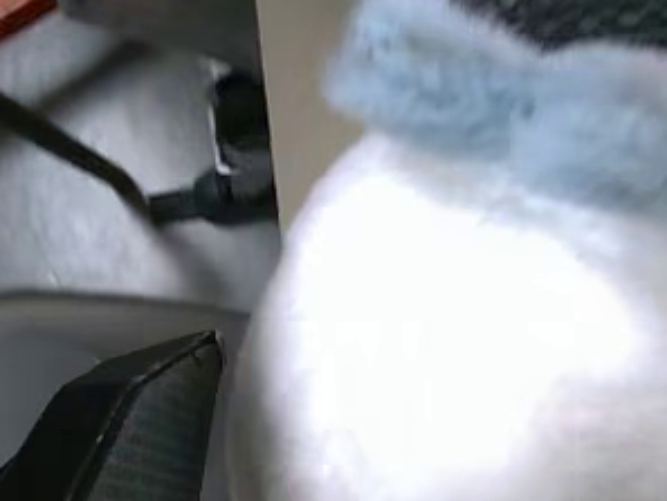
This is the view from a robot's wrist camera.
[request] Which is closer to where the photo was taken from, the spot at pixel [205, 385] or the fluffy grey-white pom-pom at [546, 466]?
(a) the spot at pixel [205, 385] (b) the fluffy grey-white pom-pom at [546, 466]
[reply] (b) the fluffy grey-white pom-pom at [546, 466]
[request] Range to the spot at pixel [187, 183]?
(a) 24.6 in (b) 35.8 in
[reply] (b) 35.8 in
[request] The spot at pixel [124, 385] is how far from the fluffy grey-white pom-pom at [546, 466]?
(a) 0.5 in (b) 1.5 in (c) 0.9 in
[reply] (b) 1.5 in
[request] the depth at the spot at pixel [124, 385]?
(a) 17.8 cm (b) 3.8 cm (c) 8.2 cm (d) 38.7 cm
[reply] (c) 8.2 cm
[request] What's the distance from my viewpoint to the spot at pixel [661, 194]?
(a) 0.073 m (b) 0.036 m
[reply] (a) 0.073 m
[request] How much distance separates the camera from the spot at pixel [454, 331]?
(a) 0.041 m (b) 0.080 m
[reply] (b) 0.080 m
